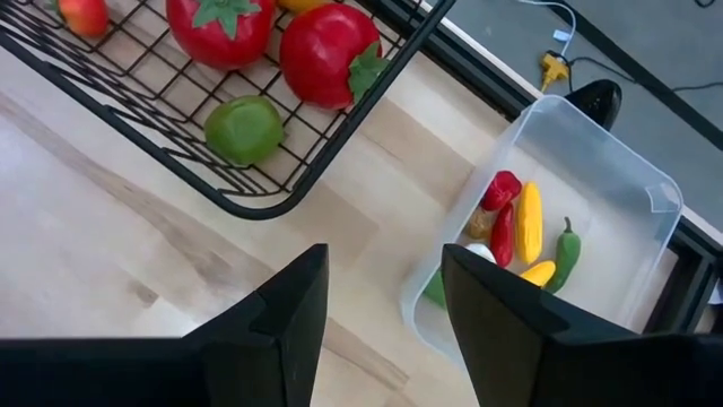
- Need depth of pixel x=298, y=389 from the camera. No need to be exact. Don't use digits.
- Seventy-two millimetres.
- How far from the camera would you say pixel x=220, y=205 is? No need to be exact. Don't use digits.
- One hundred forty-five millimetres.
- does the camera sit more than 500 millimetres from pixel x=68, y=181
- No.
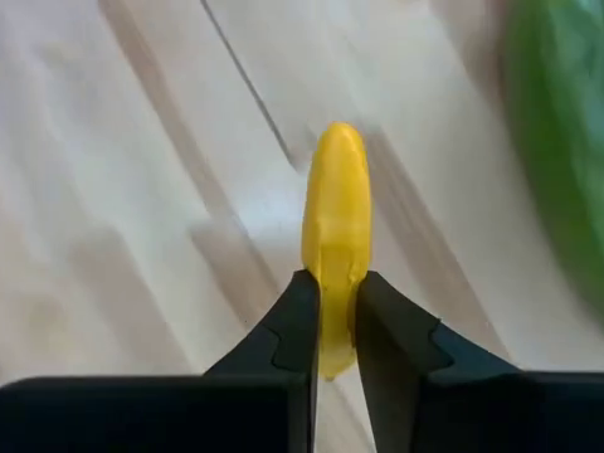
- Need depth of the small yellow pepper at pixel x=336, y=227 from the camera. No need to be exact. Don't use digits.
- Ninety-eight millimetres.
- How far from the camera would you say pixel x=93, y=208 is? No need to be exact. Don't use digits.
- One hundred ninety-four millimetres.
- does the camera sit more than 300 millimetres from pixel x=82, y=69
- No.
